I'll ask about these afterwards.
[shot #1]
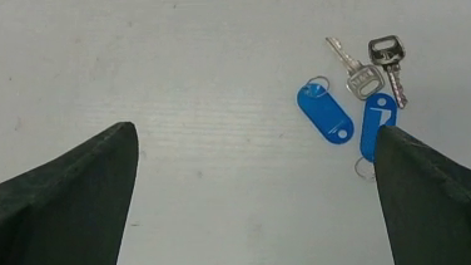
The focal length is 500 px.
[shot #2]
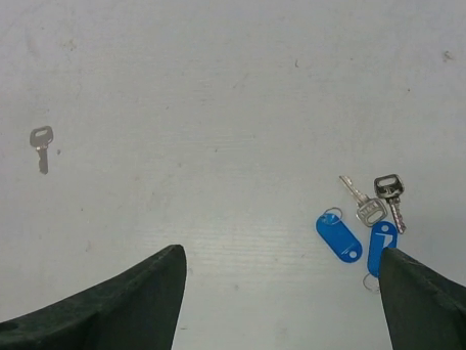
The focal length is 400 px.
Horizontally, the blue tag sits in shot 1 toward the right.
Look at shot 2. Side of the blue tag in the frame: right.
